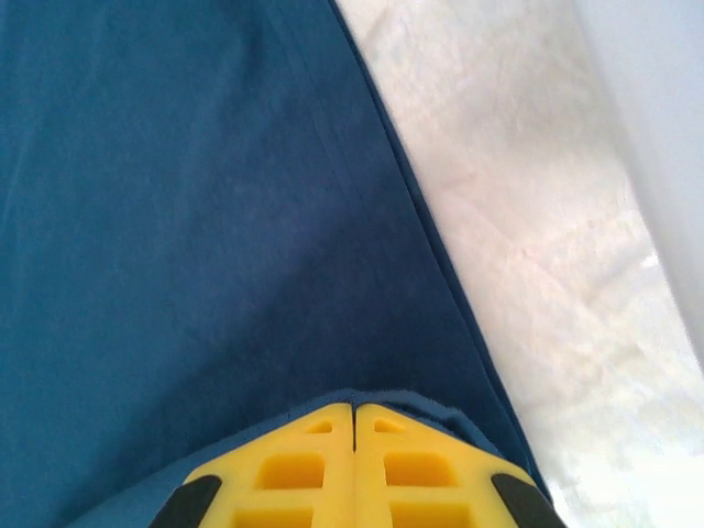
Of the point at 323,391 and the point at 538,507, the more distant from the viewpoint is the point at 323,391.
The camera sees the point at 309,45 at a depth of 6.8 in.
The point at 79,411 is at a depth of 9.2 in.
As far as I can tell, the point at 546,295 is 6.0 in from the camera.
A string stretched from the point at 79,411 to the point at 538,507 would measure 9.9 in.
The straight-line distance between the point at 657,327 and the point at 546,295 is 1.4 in.
Relative to the camera, the point at 657,327 sits at a depth of 5.6 in.
